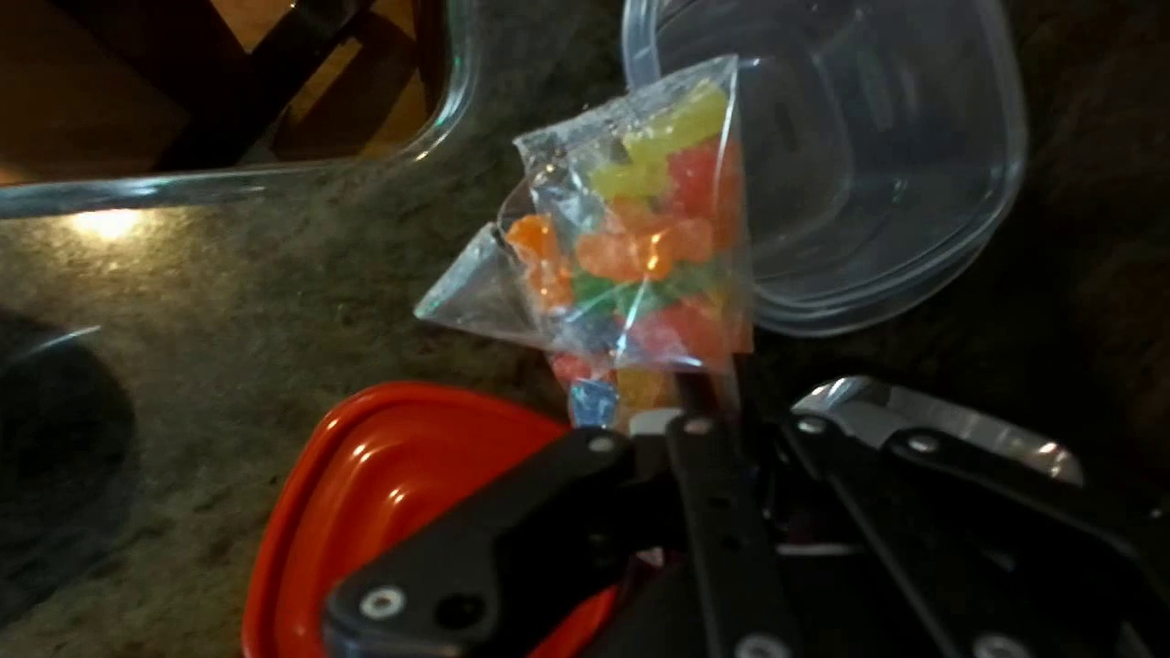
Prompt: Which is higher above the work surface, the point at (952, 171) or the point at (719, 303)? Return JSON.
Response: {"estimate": "point at (719, 303)"}

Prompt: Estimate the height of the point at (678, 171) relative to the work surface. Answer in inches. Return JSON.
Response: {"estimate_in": 6.3}

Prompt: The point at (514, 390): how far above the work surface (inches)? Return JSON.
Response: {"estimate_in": 0.0}

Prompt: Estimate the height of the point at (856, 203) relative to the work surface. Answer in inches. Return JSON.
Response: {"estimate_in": 0.7}

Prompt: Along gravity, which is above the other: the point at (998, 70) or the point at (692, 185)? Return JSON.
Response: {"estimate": "point at (692, 185)"}

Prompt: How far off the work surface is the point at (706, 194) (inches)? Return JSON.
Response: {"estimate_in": 6.4}

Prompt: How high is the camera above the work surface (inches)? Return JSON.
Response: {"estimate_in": 12.4}

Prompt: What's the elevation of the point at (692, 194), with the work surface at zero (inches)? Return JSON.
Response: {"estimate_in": 6.4}

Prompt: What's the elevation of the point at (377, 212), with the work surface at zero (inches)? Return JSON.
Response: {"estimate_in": 0.0}

